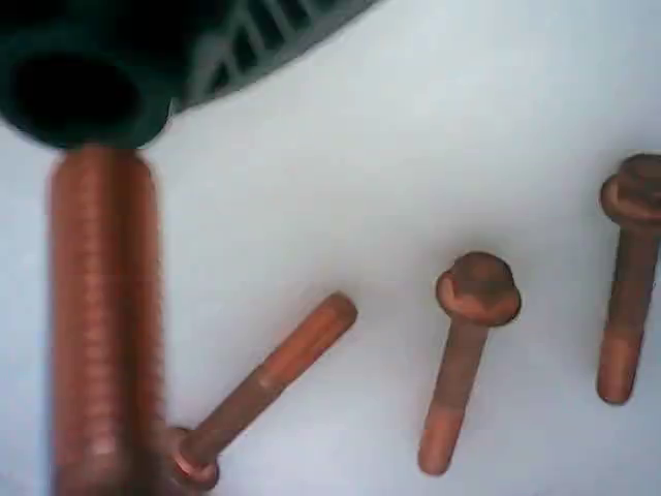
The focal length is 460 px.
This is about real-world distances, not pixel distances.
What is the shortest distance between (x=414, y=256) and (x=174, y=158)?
0.068 meters

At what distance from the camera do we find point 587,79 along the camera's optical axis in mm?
108

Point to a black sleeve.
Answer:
(73, 93)

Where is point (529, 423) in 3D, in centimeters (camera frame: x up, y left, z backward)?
(-5.5, -5.8, -14.6)

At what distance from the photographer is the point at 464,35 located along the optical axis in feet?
0.340

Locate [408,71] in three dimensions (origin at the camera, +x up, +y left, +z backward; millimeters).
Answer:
(41, -15, -108)

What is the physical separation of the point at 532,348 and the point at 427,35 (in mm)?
92

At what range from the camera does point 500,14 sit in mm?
101

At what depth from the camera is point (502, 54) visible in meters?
0.105

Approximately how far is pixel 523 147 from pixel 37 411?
159mm

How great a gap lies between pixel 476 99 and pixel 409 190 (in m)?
0.027

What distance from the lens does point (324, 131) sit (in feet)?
0.380

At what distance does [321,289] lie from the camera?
131mm

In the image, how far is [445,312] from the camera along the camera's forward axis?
4.84 inches

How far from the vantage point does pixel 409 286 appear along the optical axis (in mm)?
130
